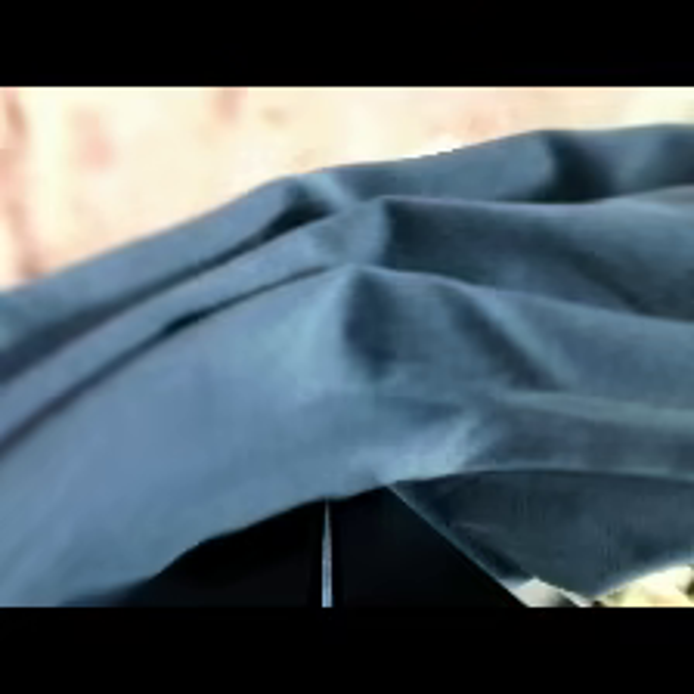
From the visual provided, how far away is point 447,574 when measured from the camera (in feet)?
0.412

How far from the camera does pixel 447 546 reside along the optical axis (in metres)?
0.134

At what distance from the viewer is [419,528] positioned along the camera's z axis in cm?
13.9
